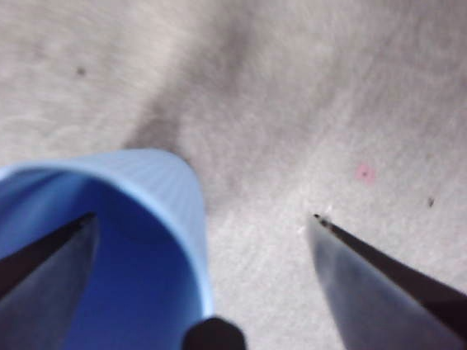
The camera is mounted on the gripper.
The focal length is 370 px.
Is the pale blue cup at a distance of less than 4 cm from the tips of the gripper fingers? No.
